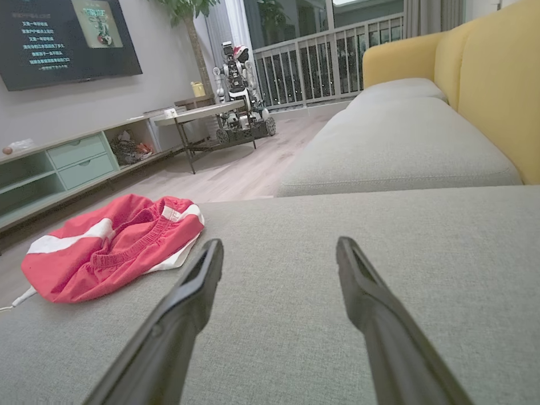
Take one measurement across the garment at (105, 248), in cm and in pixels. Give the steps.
Actual span ≈ 28.3 cm
Opposite edges: (27, 279), (200, 212)
Apparent span = sqrt((200 - 27)^2 + (279 - 212)^2) = 186 px
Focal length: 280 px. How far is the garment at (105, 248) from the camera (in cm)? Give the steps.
Distance = focal length * actual span / apparent span = 280 * 28.3 / 186 = 42.6 cm
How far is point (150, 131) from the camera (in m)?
2.63
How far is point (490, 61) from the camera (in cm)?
85.8
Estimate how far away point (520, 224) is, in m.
0.32
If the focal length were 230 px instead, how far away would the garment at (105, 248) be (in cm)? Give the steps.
Distance = focal length * actual span / apparent span = 230 * 28.3 / 186 = 35.0 cm
